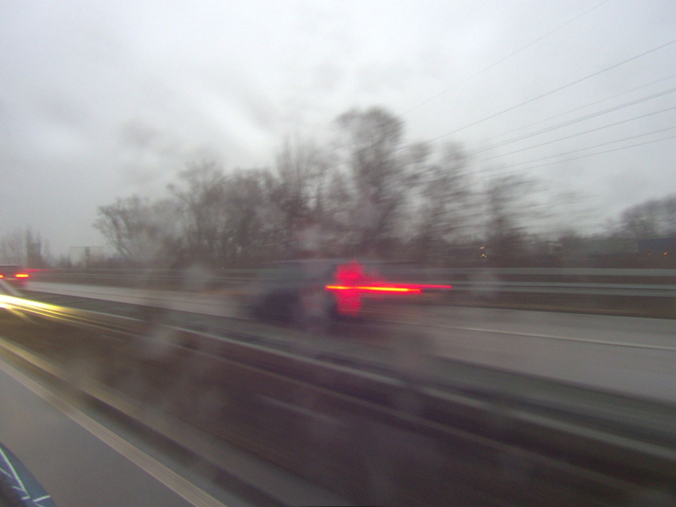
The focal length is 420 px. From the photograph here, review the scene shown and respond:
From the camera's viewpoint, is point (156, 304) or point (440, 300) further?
point (156, 304)

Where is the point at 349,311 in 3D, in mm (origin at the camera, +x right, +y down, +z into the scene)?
(212, 998, 7479)

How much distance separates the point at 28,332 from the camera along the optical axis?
8.49m

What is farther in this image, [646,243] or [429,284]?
[646,243]

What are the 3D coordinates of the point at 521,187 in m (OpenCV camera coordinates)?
(7.09, -2.46, 16.15)

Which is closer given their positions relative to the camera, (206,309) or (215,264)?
(206,309)

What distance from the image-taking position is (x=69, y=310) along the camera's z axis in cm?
807

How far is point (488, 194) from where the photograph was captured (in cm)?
1736

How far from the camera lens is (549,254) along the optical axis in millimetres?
16439

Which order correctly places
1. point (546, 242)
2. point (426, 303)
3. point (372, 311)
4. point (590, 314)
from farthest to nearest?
1. point (546, 242)
2. point (590, 314)
3. point (372, 311)
4. point (426, 303)

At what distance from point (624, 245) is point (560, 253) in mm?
1934

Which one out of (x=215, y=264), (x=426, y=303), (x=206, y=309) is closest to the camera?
(x=426, y=303)

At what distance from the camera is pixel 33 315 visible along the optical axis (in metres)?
8.02

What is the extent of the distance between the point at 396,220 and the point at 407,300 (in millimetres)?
15488

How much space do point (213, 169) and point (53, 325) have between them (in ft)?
148

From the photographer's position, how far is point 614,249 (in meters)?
15.5

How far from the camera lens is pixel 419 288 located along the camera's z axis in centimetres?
667

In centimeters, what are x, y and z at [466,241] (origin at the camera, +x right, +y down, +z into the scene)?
(622, -56, 2036)

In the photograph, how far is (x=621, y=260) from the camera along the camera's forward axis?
14698 millimetres

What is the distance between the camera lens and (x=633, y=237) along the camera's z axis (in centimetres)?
1449

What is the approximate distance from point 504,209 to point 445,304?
11637 millimetres

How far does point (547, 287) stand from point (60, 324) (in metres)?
12.5

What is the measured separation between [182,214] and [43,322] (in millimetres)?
33920
